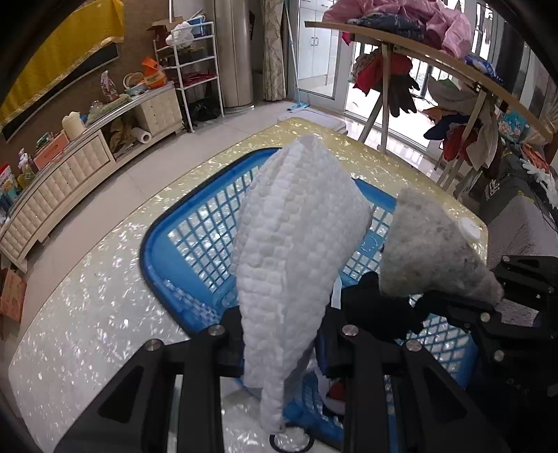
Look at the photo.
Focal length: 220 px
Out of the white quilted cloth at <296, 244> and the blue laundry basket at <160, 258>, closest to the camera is the white quilted cloth.
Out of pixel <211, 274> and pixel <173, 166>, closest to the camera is pixel <211, 274>.
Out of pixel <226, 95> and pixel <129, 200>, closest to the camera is pixel <129, 200>.
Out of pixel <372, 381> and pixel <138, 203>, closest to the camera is pixel <372, 381>.
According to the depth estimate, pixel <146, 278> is 0.120 m from the camera.
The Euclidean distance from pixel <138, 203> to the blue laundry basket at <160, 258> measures 1.026 m.
